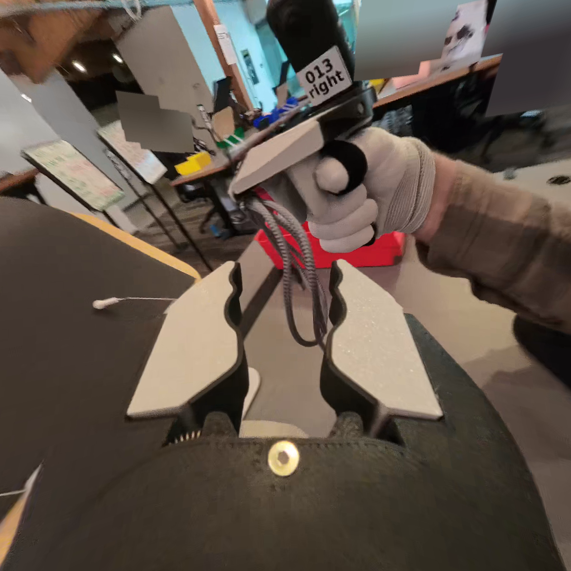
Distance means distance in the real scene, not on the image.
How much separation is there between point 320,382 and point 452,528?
42 millimetres

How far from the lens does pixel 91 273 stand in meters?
0.323

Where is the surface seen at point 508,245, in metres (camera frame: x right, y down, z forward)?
(0.193, -0.034, 0.217)

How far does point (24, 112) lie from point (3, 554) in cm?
506.7

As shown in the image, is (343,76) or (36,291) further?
(36,291)

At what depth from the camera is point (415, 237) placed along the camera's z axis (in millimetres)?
252

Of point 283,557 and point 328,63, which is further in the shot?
point 328,63

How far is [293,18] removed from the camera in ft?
0.597

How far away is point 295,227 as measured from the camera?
0.440 ft

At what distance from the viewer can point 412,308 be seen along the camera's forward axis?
39.7cm

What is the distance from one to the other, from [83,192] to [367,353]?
149.4 centimetres

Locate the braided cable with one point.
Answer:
(292, 263)

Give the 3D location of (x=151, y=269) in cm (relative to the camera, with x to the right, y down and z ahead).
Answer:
(-19.0, -2.3, 35.6)

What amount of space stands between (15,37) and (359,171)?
24.646ft

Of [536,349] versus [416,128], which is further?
[416,128]

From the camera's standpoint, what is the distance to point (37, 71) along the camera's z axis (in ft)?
16.308

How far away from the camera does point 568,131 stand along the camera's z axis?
1.843 meters

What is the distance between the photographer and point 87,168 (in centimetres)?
121.6
